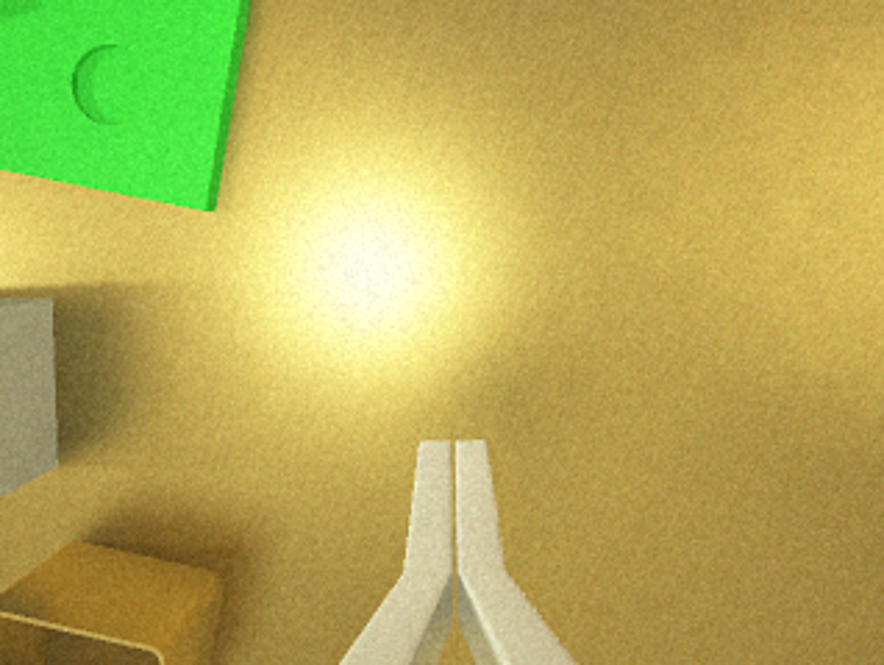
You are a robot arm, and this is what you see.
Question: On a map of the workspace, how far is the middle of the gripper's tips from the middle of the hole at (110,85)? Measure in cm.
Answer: 17.6 centimetres

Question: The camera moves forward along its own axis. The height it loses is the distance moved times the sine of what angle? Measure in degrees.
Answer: 80°

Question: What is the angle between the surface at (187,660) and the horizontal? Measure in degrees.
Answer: 90°

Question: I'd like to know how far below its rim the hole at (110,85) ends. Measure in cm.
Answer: 0.3 centimetres

